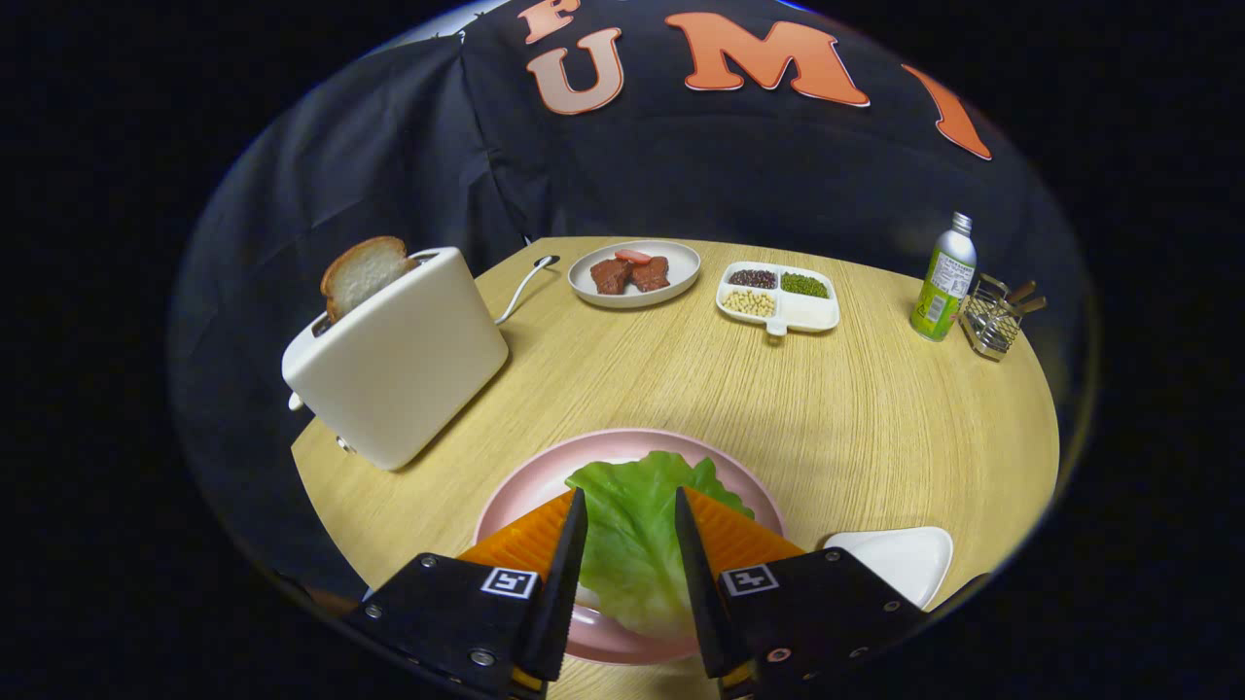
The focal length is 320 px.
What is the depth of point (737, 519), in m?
0.104
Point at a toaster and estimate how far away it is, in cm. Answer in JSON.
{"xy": [386, 370], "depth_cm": 21.3}
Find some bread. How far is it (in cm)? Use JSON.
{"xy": [373, 263], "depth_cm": 19.0}
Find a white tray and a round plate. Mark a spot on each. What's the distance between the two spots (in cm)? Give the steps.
White tray: at (805, 312), depth ≈ 32.6 cm
Round plate: at (685, 259), depth ≈ 46.7 cm
Offset in the image plane ≈ 16.7 cm
Depth offset = 46.7 − 32.6 = 14.1 cm
Distance = √(offset in the image plane² + depth offset²) = √(16.7² + 14.1²) = 21.9 cm
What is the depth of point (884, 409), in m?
0.225
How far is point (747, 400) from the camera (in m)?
0.271
